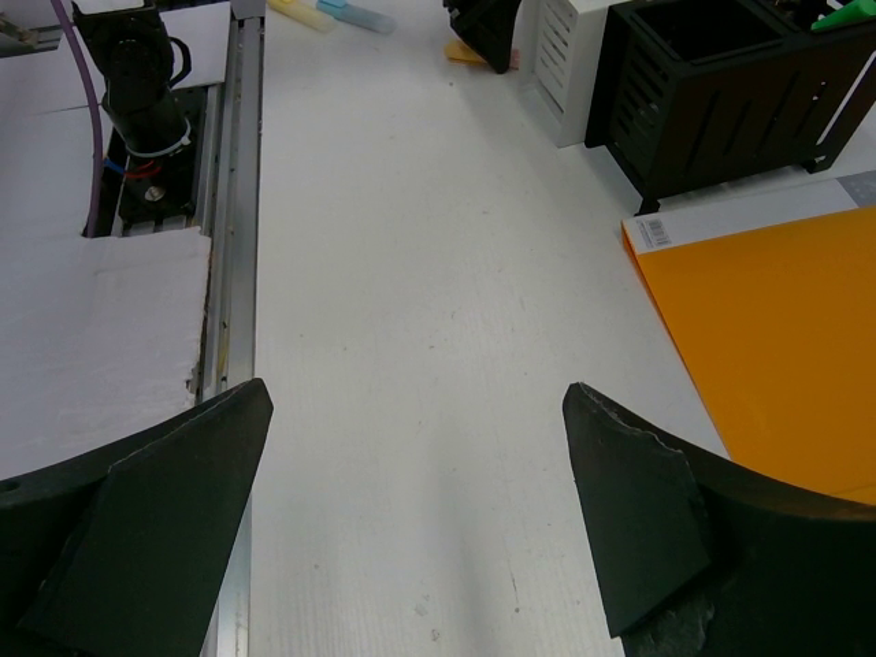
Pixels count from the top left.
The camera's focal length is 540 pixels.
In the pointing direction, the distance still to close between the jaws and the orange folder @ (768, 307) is 18.6 centimetres.
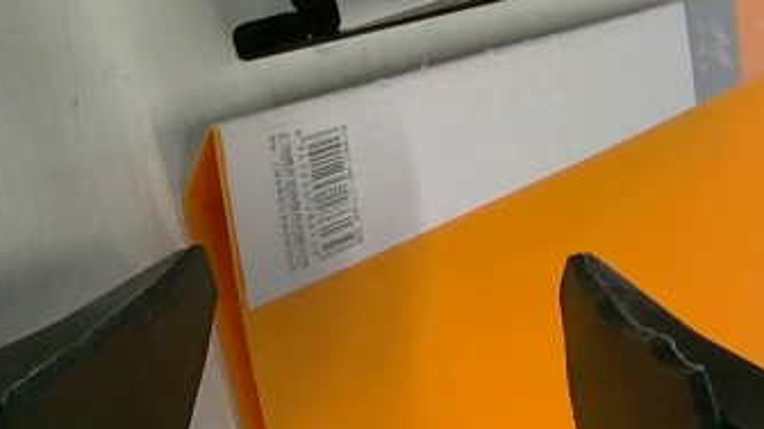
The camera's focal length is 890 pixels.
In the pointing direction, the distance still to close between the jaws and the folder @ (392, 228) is 3.1 centimetres.
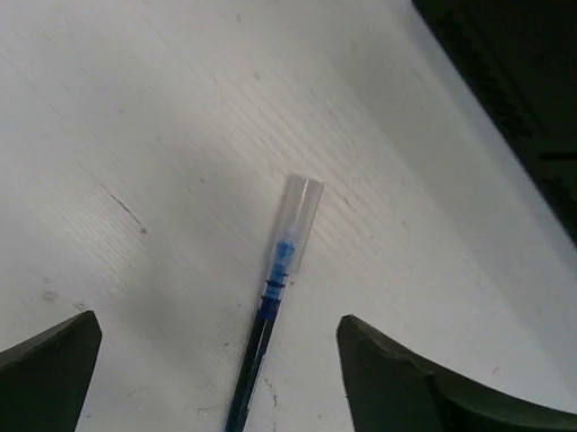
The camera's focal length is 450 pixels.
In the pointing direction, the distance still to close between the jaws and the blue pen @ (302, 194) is 7.0 centimetres.
